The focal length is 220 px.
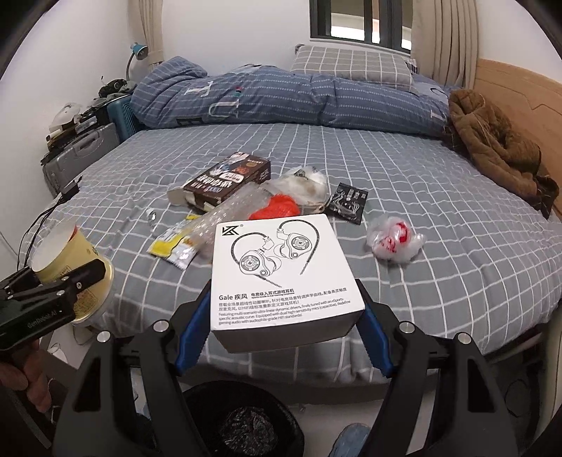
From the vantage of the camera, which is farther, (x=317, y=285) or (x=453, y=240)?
(x=453, y=240)

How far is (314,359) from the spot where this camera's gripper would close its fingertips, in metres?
0.12

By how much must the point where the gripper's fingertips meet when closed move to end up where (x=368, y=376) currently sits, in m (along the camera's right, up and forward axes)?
(0.094, -0.133, 0.065)

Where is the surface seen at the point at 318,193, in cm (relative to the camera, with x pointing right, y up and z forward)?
(5.5, 6.1, 36.4)

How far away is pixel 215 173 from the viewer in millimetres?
361

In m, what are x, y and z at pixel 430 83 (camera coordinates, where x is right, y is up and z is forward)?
(0.794, 0.802, 0.786)

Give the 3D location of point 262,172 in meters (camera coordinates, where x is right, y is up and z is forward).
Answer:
(-0.043, 0.106, 0.394)

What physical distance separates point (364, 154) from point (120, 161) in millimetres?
847

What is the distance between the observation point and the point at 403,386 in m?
0.04

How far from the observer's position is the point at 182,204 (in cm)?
36.3

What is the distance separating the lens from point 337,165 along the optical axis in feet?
1.63

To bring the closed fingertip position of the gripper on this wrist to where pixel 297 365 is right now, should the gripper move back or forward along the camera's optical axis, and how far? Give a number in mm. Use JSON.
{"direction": "forward", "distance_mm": 62}

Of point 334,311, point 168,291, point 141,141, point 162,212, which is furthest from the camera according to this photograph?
point 141,141

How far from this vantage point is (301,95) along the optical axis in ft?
2.38

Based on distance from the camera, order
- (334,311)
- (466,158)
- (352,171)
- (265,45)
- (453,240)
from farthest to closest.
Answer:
(265,45), (466,158), (352,171), (453,240), (334,311)

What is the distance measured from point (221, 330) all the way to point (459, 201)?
1.728 feet

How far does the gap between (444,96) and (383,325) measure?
1.25 metres

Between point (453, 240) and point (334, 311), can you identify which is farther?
point (453, 240)

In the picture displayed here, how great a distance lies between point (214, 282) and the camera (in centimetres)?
9.6

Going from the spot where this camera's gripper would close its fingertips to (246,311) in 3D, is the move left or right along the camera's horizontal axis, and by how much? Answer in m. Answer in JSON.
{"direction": "left", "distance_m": 0.018}

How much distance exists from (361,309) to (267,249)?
0.181 ft

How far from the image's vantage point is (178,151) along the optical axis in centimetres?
62.0

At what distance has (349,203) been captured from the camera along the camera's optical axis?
0.36m

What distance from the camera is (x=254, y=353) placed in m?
0.20

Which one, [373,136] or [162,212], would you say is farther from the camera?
[373,136]

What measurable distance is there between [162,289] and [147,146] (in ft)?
2.53

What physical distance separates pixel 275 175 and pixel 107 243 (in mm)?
361
